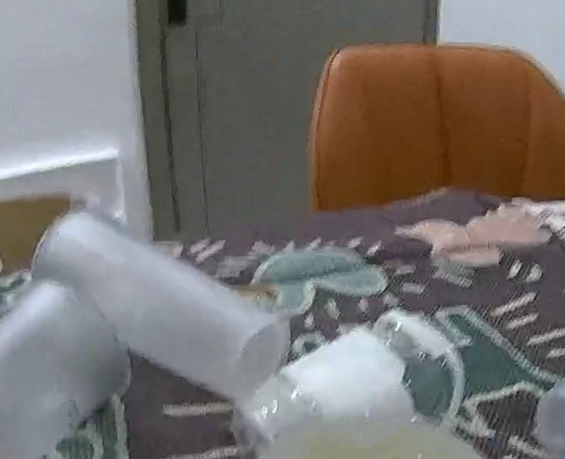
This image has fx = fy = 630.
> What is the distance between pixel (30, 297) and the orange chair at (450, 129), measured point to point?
Just about 72.1 cm.
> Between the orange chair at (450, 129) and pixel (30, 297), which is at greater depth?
The orange chair at (450, 129) is the farther one.
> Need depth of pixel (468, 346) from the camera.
Its depth is about 39.6 cm.
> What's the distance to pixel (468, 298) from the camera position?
Looks like 45.6 cm.
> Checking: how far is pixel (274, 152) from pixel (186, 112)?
Around 27.9 cm.
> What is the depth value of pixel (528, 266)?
50.4 cm, roughly.
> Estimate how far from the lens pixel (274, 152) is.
179.2 cm or so.
